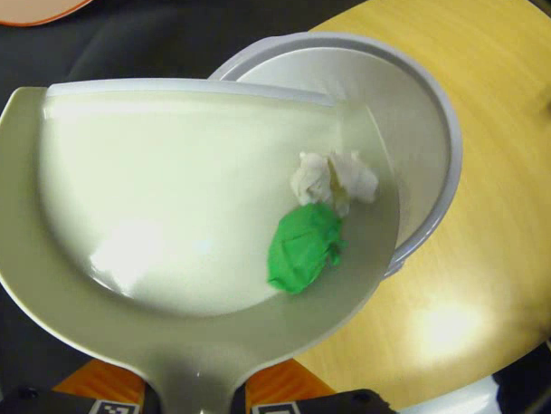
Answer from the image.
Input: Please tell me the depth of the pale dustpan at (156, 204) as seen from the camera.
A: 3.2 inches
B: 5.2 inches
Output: B
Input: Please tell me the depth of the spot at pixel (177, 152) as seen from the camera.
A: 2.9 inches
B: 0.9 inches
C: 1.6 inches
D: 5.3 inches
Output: D
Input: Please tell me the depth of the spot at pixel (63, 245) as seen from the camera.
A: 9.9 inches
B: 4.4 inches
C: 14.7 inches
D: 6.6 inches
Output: B
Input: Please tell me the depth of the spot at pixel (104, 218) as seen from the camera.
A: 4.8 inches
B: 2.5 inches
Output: A
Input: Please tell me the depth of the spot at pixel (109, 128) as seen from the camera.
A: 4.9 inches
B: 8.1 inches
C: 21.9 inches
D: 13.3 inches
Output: A
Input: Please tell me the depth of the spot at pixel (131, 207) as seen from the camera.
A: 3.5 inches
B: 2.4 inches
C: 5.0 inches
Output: C
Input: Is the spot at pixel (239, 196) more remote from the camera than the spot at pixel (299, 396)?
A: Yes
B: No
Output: A
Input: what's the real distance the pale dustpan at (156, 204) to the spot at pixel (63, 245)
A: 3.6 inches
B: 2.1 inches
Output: B
